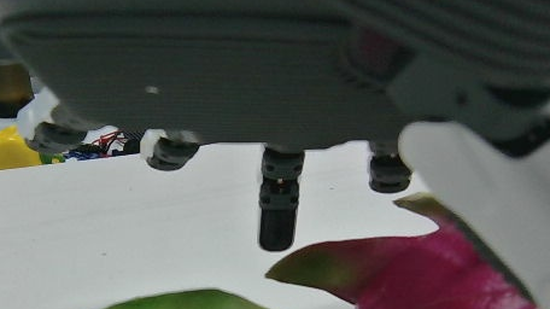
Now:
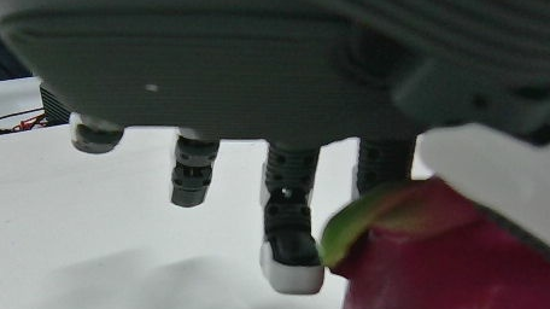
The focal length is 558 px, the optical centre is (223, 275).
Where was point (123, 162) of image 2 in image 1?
[204, 198]
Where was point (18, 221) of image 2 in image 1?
[111, 255]
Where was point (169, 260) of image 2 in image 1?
out of view
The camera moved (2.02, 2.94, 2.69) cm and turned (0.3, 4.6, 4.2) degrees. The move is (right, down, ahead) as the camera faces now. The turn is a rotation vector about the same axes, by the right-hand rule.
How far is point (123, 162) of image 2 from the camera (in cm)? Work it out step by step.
Same point in image 1: (204, 198)
Lens distortion: small
Without the rotation = (204, 198) rotated by (-0.3, -4.6, -4.2) degrees = (153, 204)
Disparity in y = 204 - 162 = 42 px
Pixels from centre = 204 - 275 = -71 px
Depth = (focal length * move down - pixels from centre * move ahead) / disparity = (558 * 2.94 - (-71) * 2.69) / 42 = (1640.52 - (-190.99)) / 42 = 1831.51 / 42 = 43.6 cm
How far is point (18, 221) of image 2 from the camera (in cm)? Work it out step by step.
Same point in image 1: (111, 255)
Lens distortion: small
Without the rotation = (111, 255) rotated by (-0.3, -4.6, -4.2) degrees = (62, 268)
Disparity in y = 268 - 221 = 47 px
Pixels from centre = 268 - 275 = -7 px
Depth = (focal length * move down - pixels from centre * move ahead) / disparity = (558 * 2.94 - (-7) * 2.69) / 47 = (1640.52 - (-18.83)) / 47 = 1659.35 / 47 = 35.3 cm
